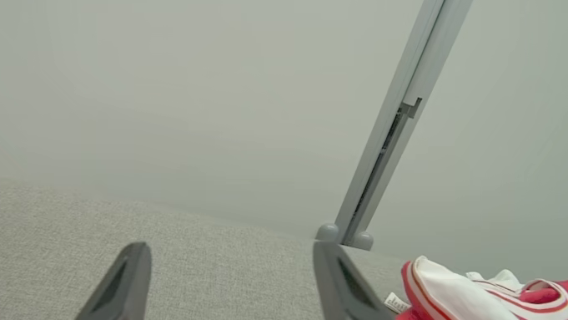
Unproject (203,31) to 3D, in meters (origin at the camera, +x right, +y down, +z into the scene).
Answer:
(-0.128, -0.202, 0.681)

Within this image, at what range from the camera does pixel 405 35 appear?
2.335 feet

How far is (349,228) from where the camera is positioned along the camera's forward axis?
82.7 centimetres

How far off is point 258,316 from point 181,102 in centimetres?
50.0

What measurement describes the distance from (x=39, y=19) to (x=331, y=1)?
460mm

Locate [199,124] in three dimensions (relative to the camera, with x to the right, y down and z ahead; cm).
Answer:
(-14.8, -6.2, 72.8)

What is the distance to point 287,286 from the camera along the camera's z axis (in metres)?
0.338

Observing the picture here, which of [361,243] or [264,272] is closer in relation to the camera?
[264,272]

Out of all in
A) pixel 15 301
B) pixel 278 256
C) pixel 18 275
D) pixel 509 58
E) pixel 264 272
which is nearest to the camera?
pixel 15 301

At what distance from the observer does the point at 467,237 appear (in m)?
0.843

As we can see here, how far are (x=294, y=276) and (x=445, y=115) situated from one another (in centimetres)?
51.0

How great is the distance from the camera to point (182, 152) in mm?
741

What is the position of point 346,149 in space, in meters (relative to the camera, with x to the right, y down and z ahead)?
(0.112, -0.016, 0.766)

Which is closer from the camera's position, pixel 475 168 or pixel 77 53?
pixel 77 53

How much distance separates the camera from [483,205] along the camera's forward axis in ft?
2.690

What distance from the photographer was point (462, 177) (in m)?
0.797

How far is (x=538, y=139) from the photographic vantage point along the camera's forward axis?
78.2 cm

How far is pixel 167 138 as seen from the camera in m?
0.731

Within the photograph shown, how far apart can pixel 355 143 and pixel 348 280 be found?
0.685m

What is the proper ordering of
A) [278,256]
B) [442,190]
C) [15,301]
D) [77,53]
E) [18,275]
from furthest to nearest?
[442,190]
[77,53]
[278,256]
[18,275]
[15,301]

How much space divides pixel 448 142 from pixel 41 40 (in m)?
0.713

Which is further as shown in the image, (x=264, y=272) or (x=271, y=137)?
(x=271, y=137)

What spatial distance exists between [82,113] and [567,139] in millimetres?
861
